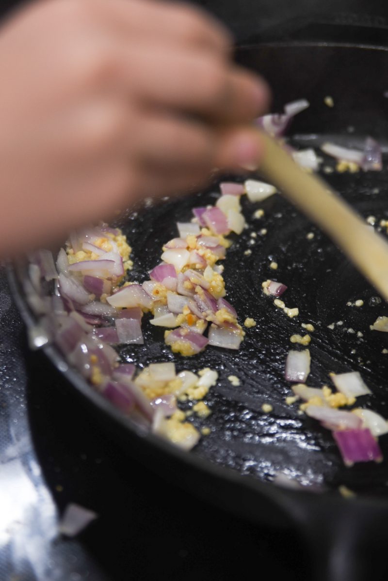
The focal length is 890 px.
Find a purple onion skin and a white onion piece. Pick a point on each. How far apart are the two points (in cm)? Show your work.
Purple onion skin: pixel (357, 445), depth ≈ 28.5 cm
White onion piece: pixel (334, 418), depth ≈ 29.2 cm
Difference in the image plane ≈ 1.0 cm
Depth difference = 29.2 − 28.5 = 0.7 cm
Straight-line distance = √(difference in the image plane² + depth difference²) = √(1.0² + 0.7²) = 1.2 cm
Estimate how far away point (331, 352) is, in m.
0.319
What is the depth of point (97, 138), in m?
0.221
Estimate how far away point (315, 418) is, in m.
0.295
